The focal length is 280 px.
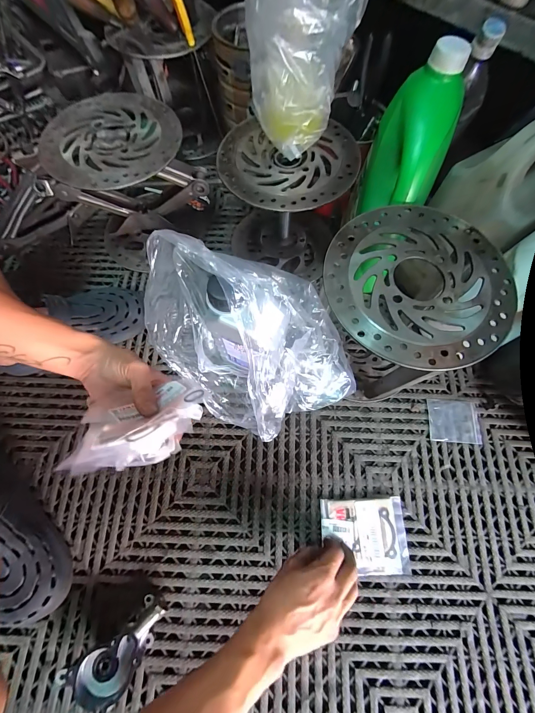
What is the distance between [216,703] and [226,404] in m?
0.33

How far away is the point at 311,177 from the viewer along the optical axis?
1.387ft

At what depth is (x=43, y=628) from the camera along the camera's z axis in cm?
40.2

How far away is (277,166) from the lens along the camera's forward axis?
1.418 ft

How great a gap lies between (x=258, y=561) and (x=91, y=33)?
1100mm

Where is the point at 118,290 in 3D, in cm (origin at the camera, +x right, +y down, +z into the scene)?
(-27.5, -12.3, 53.2)

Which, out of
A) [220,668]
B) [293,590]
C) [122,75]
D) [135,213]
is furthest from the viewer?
[122,75]

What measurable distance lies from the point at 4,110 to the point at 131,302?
656 mm

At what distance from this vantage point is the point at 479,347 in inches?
11.74

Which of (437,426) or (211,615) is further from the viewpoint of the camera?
(437,426)

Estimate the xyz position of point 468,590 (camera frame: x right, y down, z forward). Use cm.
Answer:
(29.7, 34.4, 41.2)

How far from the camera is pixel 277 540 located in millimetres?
432

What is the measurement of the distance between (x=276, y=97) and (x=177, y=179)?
21.4cm

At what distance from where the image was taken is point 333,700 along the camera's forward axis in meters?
0.37

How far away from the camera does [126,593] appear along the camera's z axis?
411mm

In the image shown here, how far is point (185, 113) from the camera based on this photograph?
764 mm

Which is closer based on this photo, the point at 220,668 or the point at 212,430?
the point at 220,668

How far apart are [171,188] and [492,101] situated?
54.8 cm

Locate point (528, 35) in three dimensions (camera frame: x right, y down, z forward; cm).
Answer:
(33.4, -41.1, 36.2)

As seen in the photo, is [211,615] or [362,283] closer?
[362,283]

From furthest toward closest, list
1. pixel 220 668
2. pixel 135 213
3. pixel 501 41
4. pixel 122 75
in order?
1. pixel 122 75
2. pixel 135 213
3. pixel 501 41
4. pixel 220 668

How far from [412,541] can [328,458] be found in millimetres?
171

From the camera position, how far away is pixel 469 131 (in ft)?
1.50
